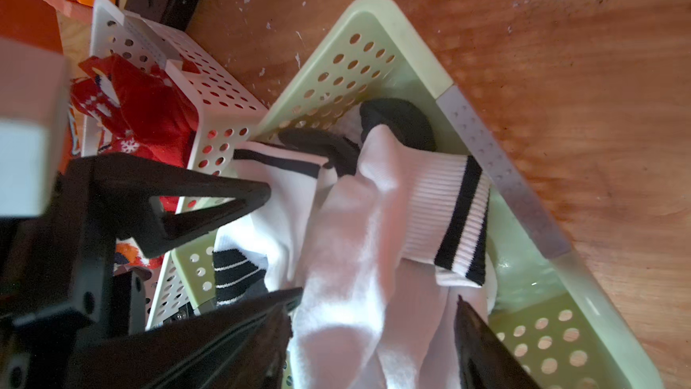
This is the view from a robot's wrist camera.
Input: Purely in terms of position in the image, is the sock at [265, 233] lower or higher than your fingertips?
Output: higher
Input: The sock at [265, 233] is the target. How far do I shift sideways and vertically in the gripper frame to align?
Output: left: 6.9 centimeters, down: 2.4 centimeters
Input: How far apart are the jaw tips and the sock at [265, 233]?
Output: 10.2 centimeters
